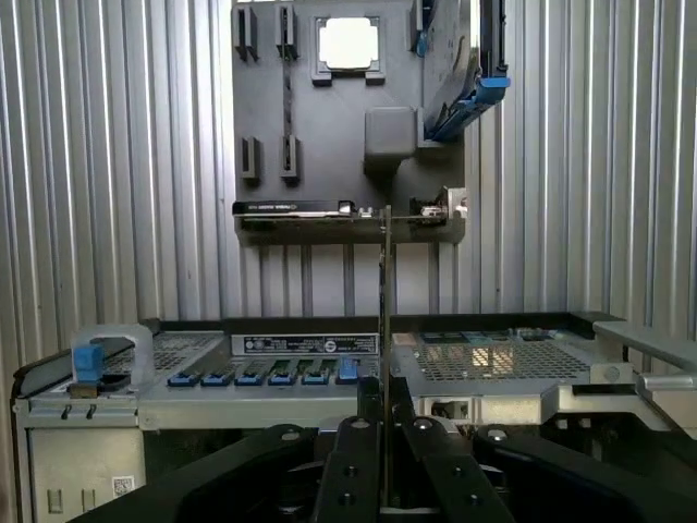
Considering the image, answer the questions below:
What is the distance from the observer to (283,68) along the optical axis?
14.94 inches

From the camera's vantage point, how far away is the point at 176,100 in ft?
1.28

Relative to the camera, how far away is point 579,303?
38.9cm

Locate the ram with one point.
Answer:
(386, 306)

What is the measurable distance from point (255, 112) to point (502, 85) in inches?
9.09

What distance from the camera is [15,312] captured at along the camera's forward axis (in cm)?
40.2

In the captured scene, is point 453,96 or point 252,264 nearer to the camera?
point 453,96

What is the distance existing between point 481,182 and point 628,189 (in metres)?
0.13

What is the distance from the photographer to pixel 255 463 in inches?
3.53

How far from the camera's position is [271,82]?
0.38m

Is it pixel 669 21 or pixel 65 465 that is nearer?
pixel 65 465

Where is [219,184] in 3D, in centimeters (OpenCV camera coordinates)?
(-11.8, -7.5, 39.3)

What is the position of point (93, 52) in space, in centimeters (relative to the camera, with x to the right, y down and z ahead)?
(-23.4, -19.6, 38.9)

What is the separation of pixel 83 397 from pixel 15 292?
233 millimetres

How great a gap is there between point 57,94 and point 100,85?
0.137ft

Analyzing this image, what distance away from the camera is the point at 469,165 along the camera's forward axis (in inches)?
15.22

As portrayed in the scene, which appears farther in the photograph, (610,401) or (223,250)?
(223,250)

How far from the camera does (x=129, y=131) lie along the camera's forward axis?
1.290 feet
